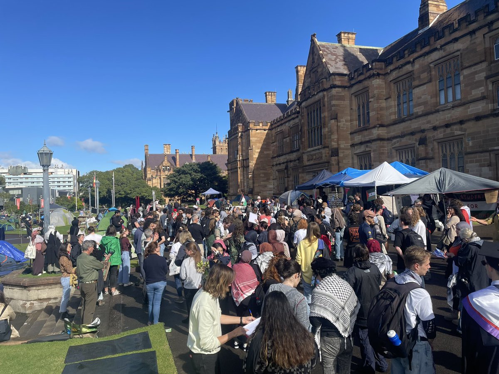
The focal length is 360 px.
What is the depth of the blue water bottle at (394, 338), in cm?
346.9
